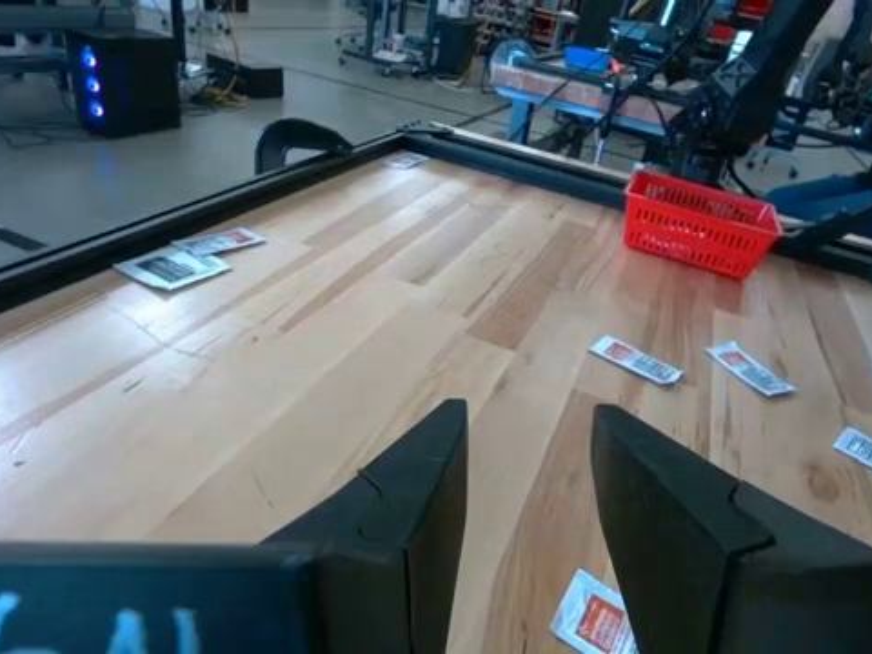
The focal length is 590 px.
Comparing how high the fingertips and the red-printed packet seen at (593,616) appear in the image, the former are higher.
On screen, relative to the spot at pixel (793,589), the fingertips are higher.
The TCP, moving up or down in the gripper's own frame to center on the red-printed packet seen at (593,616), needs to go 138 mm down.
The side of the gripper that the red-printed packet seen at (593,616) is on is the right.
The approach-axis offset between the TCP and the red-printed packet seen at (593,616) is 92 mm.
